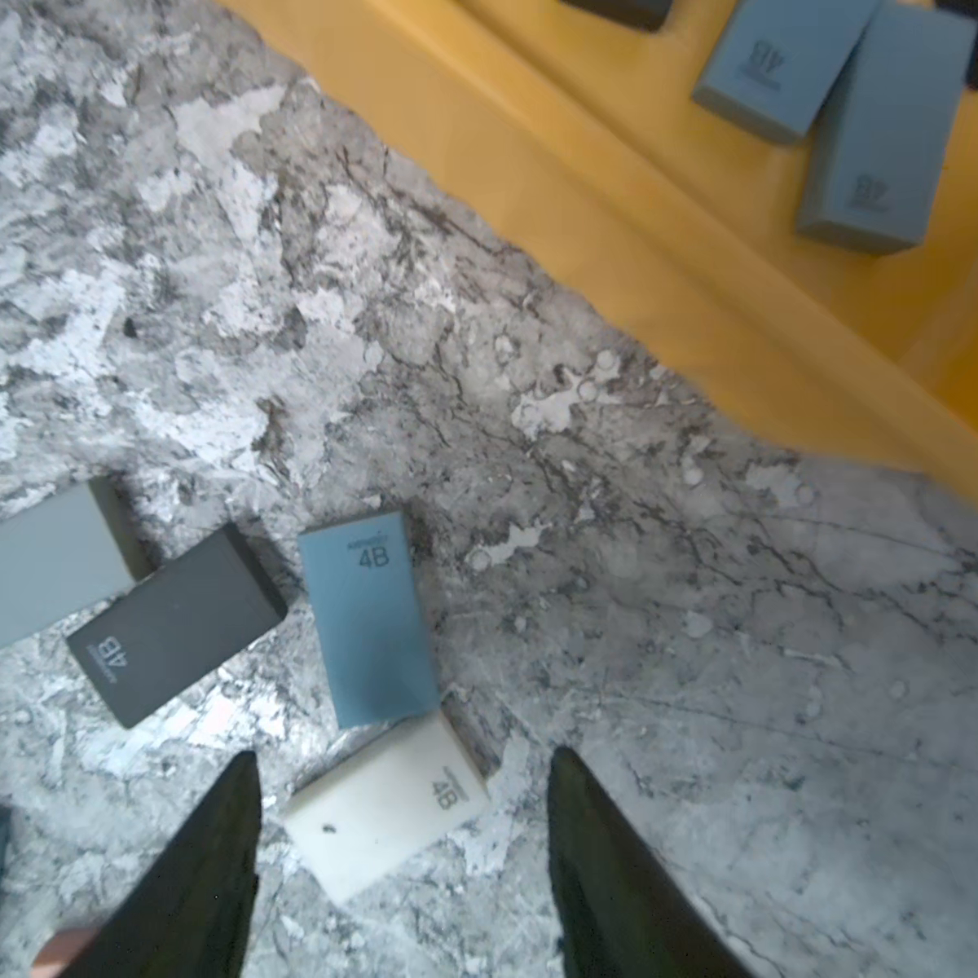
Right or left? Which way must the dark eraser at (x=207, y=602) be moved for it to appear horizontally centred in the photo?
A) left
B) right
-> B
The blue-grey rectangular rubber eraser at (x=359, y=575) stays where it is. Does the dark eraser at (x=207, y=602) need to be moved left or right to reach it?
A) left
B) right
-> B
With the gripper fingers opening to 5 cm, is the dark eraser at (x=207, y=602) narrow enough to fit between them?
A) No
B) Yes
-> B
Does the blue-grey rectangular rubber eraser at (x=359, y=575) measure over 1 cm across?
A) Yes
B) No
-> A
